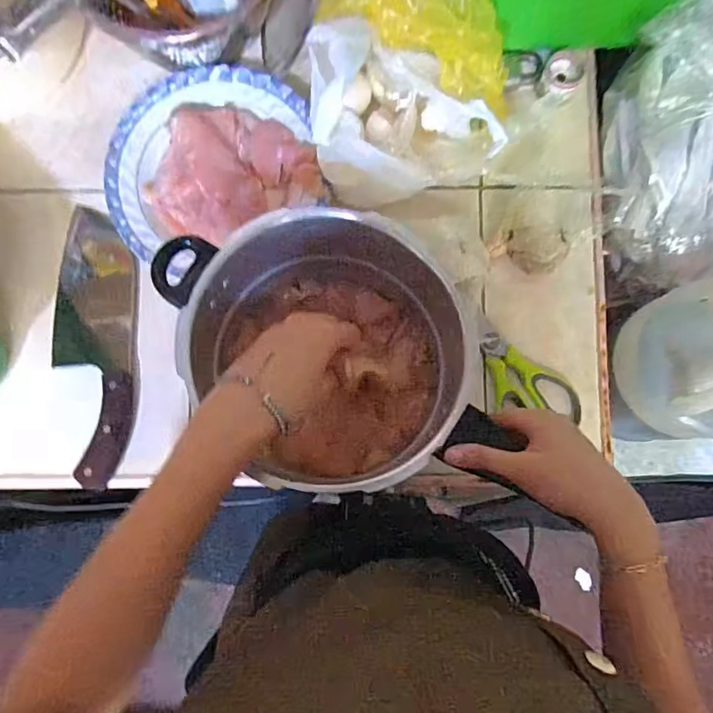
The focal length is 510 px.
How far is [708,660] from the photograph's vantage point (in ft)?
4.14

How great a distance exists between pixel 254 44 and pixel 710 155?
0.46m

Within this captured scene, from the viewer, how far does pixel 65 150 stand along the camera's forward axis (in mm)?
556

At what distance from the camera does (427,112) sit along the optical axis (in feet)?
1.77

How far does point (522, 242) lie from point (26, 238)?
1.661 feet

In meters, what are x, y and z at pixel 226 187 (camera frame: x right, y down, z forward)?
(-0.132, -0.161, 0.536)

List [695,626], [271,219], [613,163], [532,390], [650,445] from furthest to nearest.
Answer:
[695,626], [650,445], [613,163], [532,390], [271,219]

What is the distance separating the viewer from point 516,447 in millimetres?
386

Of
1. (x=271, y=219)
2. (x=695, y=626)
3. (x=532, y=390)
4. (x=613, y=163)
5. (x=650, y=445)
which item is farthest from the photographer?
(x=695, y=626)

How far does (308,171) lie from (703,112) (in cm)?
35.9

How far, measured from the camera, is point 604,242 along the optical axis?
58.1cm

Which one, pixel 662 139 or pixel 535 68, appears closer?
pixel 662 139

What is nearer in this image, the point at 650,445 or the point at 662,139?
the point at 662,139

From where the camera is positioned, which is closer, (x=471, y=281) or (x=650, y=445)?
(x=471, y=281)

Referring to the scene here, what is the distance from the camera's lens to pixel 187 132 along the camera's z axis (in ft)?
1.74

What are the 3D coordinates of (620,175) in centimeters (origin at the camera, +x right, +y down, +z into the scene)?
(26.6, -17.5, 57.3)

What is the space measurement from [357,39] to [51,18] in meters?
0.29

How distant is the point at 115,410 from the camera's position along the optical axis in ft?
1.62

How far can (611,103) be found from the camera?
0.58m

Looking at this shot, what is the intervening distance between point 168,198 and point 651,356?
487 mm

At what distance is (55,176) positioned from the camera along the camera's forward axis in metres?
0.55

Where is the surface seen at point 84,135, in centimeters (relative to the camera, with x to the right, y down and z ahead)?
(-28.6, -22.2, 56.1)

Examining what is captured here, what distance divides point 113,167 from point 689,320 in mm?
559
